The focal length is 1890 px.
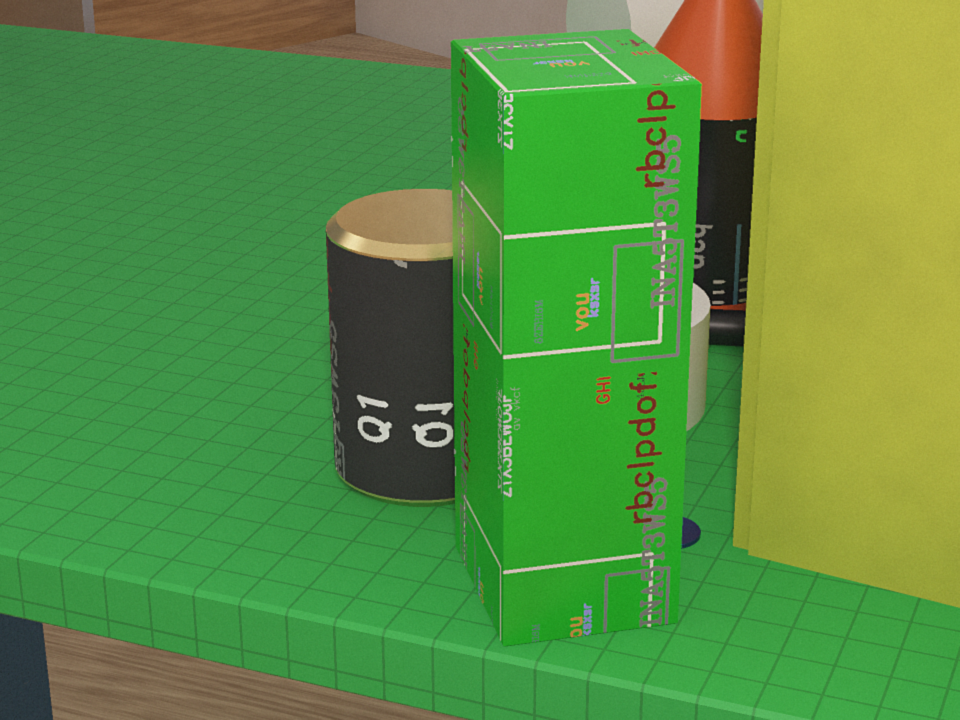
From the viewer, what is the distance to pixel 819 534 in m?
0.69

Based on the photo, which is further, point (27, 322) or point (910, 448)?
point (27, 322)

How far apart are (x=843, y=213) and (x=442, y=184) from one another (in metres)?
0.50

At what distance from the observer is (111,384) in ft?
2.81

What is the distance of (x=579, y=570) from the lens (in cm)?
64.5

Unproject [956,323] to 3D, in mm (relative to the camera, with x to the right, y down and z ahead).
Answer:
(161, -12, 636)

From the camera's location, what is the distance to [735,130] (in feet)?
2.84

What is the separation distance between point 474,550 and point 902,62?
0.23 metres

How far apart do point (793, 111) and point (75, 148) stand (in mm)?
661

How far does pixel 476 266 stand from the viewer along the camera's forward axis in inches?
24.89

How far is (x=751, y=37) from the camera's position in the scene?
0.86 meters

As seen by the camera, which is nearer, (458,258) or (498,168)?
(498,168)

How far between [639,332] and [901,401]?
0.347 feet

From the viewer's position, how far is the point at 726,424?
0.81 metres

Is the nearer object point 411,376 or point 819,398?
point 819,398

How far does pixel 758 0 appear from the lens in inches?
41.30

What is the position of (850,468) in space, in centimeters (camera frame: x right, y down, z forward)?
(13.3, 3.9, 67.5)

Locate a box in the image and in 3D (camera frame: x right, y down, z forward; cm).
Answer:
(572,327), at (3.0, -1.0, 60.8)
